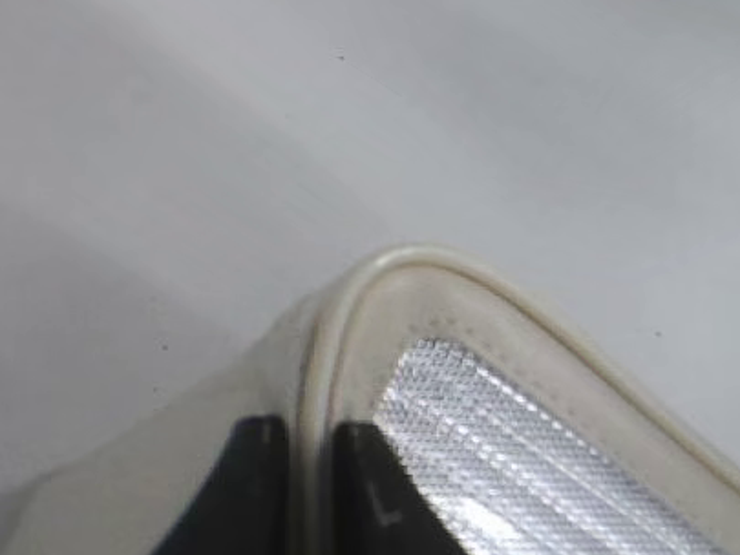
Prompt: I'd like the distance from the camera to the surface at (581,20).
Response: Approximately 0.419 meters.

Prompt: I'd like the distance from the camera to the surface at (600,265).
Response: Approximately 0.364 meters.

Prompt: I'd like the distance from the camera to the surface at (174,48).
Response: Approximately 0.300 meters.

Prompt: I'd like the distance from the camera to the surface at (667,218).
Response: Approximately 0.395 meters.

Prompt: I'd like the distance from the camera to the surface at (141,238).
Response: Approximately 0.268 meters.

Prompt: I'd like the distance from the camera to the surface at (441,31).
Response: Approximately 0.372 meters.

